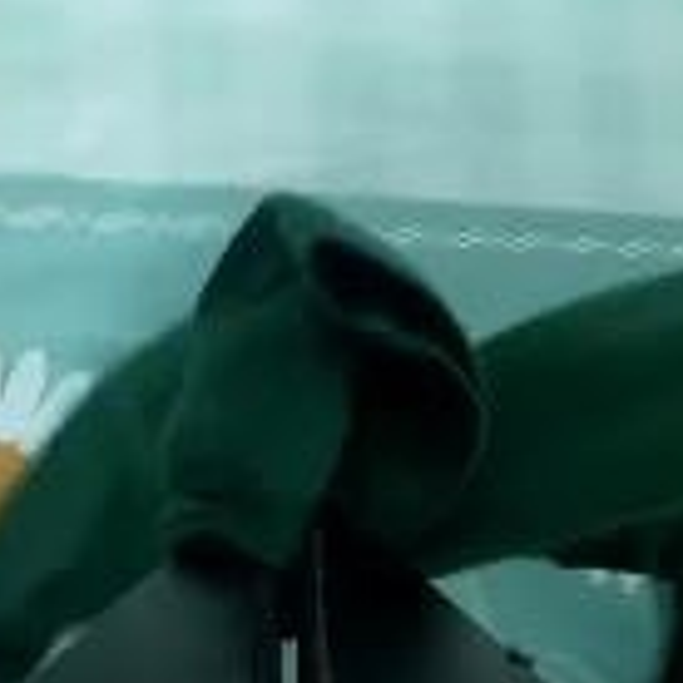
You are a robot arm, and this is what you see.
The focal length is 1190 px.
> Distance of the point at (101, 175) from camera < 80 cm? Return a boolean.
true
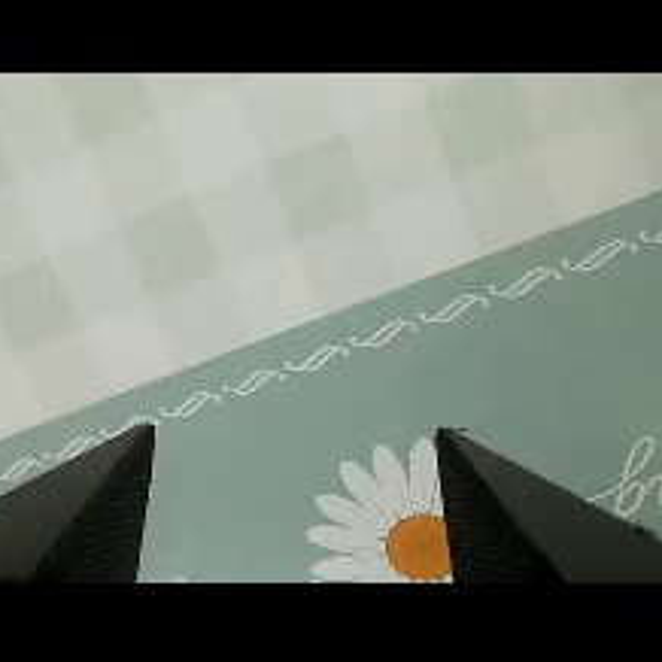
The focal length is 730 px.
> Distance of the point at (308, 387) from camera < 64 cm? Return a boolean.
true
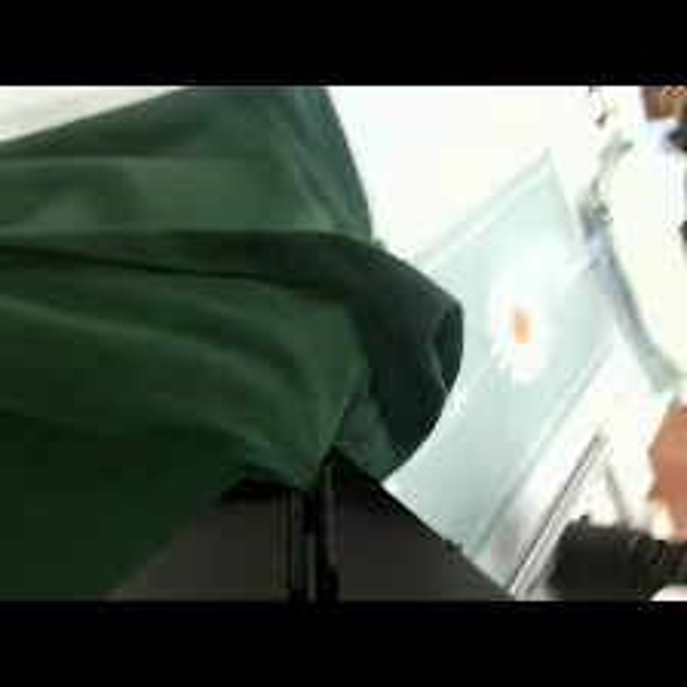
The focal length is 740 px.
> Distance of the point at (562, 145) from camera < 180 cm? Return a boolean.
true
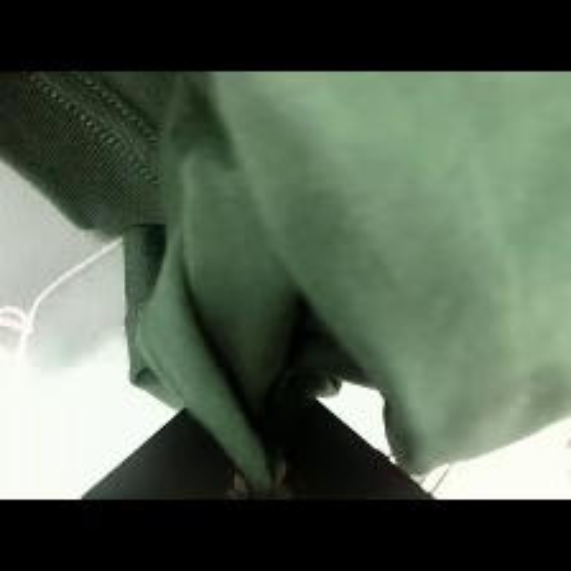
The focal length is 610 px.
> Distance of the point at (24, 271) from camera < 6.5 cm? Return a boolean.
false
